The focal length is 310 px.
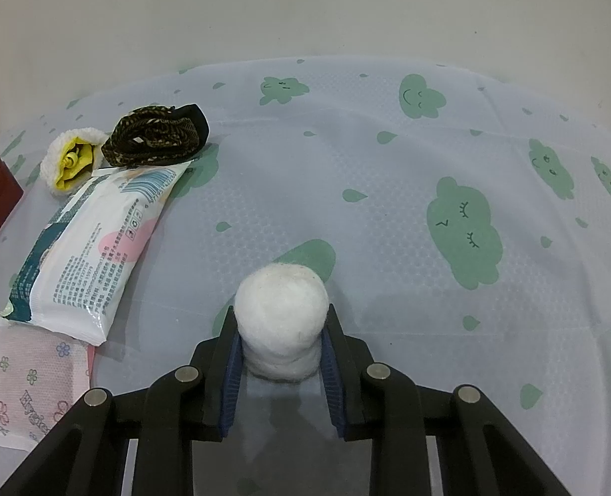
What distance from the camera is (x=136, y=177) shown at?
168 mm

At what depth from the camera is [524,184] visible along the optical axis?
172mm

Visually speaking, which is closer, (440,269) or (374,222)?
(440,269)

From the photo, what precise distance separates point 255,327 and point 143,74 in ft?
1.293

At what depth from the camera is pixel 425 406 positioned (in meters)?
0.071

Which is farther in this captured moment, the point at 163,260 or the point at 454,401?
the point at 163,260

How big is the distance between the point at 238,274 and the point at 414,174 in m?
0.122

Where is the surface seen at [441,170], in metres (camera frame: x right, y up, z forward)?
(0.089, 0.049, 0.181)

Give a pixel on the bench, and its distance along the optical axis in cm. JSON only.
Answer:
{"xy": [380, 197], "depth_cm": 17.0}

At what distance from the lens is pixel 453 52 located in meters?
0.253

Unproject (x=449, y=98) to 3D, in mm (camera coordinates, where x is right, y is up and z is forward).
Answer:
(136, 135, 238)

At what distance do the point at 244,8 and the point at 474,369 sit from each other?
0.364 m

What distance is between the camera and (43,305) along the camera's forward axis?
4.21 inches

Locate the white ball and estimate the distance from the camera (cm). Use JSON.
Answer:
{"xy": [281, 312], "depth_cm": 9.6}

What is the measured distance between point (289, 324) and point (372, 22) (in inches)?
12.09

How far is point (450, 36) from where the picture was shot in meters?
0.241

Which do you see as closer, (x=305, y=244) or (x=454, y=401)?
(x=454, y=401)

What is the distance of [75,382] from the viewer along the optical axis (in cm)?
10.2

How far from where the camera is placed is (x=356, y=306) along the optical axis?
0.431 feet
